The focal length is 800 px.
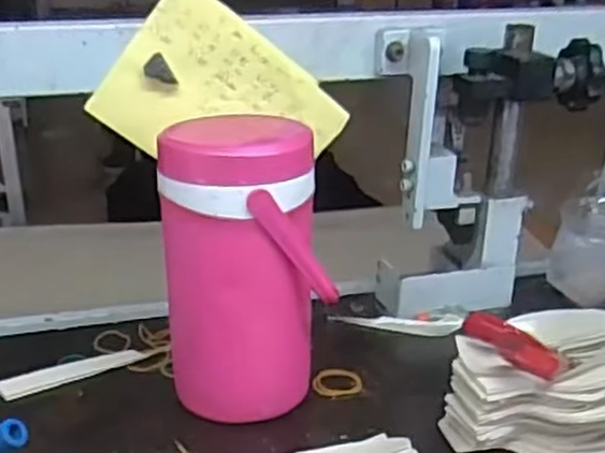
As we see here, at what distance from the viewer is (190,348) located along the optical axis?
64.0 centimetres

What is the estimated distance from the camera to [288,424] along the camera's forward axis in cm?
65.7

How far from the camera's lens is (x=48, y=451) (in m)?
0.614

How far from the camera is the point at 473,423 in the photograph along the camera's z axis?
59.8cm

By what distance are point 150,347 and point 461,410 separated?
32.0cm

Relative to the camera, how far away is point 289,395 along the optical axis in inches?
26.06

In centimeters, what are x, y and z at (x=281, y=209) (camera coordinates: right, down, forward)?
(-1.6, -1.2, 58.5)

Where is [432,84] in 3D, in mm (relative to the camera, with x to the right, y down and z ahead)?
(122, -133, 769)

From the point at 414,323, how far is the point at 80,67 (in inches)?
16.22

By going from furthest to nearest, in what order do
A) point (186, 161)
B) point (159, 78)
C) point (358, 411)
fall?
1. point (159, 78)
2. point (358, 411)
3. point (186, 161)

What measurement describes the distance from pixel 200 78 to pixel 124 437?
1.118ft

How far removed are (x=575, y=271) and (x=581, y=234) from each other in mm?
40

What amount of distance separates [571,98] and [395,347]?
0.295 meters

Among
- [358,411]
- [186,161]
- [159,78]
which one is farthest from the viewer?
[159,78]

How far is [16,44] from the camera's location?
71.0 centimetres

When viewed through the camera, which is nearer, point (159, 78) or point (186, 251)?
point (186, 251)

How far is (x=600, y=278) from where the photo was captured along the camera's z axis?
85.5cm

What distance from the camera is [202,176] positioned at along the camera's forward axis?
22.86 inches

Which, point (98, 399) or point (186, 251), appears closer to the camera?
point (186, 251)

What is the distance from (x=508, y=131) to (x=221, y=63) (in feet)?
0.966

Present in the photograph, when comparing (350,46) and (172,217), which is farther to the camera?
(350,46)

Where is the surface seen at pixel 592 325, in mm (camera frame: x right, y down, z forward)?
(251, 86, 690)

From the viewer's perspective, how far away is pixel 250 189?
22.76 inches
